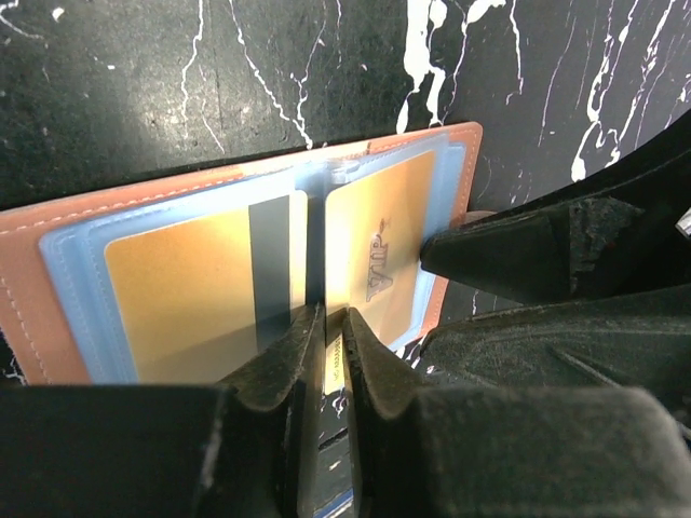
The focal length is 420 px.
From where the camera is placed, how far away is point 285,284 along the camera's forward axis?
133 mm

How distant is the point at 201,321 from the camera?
0.117 m

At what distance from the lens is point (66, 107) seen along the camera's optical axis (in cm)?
8.2

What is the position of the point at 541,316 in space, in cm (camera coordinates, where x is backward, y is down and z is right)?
(-11.4, 1.5, 5.5)

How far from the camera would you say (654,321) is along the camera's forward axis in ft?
0.327

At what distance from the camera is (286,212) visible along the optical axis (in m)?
0.121

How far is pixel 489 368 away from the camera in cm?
12.4

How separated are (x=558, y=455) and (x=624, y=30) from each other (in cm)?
24.3

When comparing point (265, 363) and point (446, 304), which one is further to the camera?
point (446, 304)

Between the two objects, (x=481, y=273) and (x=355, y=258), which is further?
(x=481, y=273)

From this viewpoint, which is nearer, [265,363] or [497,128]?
[265,363]

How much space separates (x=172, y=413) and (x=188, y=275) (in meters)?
0.080

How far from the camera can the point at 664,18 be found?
8.65 inches

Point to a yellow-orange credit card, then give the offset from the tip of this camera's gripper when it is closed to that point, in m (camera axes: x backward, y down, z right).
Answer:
(383, 237), offset (-0.002, -0.027, 0.018)

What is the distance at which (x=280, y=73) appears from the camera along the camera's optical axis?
10.6 cm

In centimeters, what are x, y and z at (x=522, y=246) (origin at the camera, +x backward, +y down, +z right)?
(-16.0, -0.6, 7.0)

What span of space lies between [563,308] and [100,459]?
114 mm

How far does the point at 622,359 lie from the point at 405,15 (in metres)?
0.112
